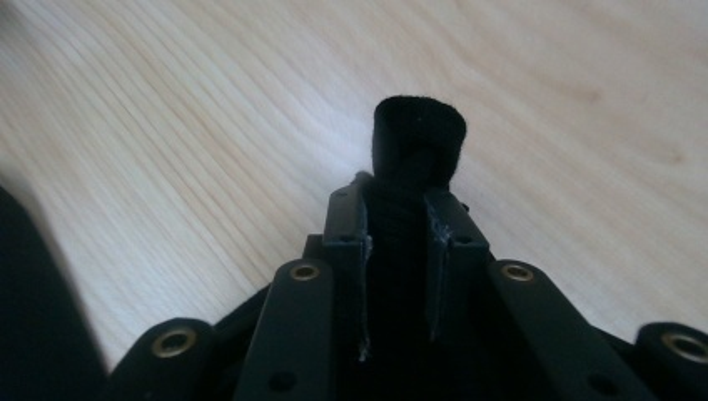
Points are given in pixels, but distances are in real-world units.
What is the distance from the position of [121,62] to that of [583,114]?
21.4 centimetres

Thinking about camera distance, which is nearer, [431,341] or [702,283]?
[431,341]

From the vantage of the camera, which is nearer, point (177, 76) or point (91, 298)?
point (91, 298)

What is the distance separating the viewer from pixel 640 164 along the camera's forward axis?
0.154m

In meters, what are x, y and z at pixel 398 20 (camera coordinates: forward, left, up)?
(0.183, -0.023, 0.091)

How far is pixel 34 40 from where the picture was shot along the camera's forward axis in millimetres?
171

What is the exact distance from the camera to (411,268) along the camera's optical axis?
0.086m

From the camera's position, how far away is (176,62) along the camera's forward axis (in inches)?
6.63

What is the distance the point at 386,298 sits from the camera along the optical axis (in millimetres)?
84

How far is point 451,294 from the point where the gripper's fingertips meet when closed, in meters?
0.039

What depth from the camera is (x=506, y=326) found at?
2.37 inches

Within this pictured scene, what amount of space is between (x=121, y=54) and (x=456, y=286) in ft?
0.599

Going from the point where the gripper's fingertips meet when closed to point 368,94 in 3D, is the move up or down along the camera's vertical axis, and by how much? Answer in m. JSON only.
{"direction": "up", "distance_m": 0.054}

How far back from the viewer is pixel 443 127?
0.096 meters

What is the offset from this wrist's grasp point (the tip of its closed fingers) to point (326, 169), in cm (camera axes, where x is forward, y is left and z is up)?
(3.6, 2.0, 1.9)

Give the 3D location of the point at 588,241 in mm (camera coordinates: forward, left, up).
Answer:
(139, -91, -16)

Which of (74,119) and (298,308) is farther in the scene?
(74,119)

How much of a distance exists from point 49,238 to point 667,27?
300 millimetres

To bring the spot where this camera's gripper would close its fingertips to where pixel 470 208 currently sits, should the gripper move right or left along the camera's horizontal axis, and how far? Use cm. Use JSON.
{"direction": "right", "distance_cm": 3.7}

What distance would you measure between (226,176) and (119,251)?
4.7 centimetres

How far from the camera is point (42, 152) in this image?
148mm

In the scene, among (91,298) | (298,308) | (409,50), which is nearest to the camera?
(298,308)

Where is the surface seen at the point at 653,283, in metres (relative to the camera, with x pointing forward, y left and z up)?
(0.134, -0.112, -0.031)

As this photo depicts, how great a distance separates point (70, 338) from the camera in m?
0.117

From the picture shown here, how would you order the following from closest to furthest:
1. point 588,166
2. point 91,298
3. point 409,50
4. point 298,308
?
point 298,308, point 91,298, point 588,166, point 409,50

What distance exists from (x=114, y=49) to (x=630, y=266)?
241 mm

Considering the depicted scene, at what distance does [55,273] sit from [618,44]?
0.871ft
